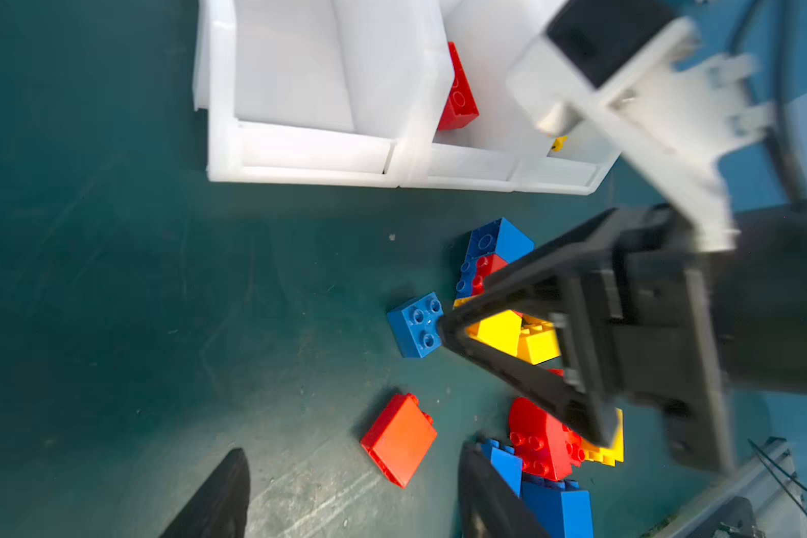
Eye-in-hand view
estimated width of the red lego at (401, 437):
3.6 cm
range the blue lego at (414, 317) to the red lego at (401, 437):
6.7 cm
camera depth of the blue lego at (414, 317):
22.2 cm
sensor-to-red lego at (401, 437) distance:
20.7 cm
